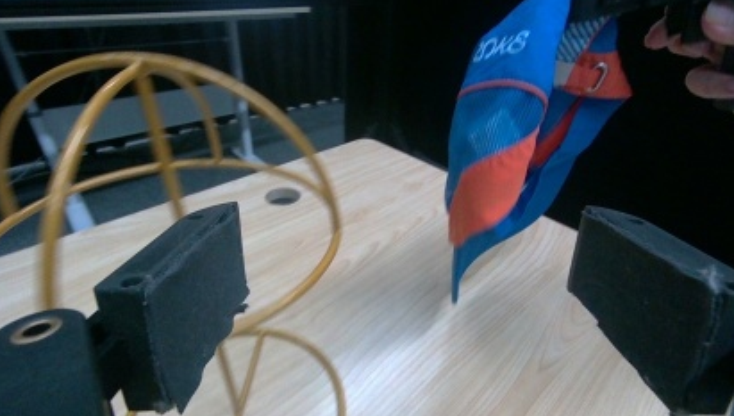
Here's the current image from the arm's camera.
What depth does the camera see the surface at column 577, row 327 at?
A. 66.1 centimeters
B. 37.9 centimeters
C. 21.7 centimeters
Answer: B
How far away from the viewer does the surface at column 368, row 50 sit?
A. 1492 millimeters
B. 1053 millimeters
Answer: A
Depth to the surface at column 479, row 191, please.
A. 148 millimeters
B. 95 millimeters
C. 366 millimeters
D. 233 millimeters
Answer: D
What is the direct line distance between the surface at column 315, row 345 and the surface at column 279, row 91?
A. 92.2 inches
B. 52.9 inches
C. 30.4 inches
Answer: A
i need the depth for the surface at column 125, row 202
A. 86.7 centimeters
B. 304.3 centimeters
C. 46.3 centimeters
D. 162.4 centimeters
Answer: D
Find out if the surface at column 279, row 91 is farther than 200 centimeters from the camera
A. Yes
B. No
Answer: A
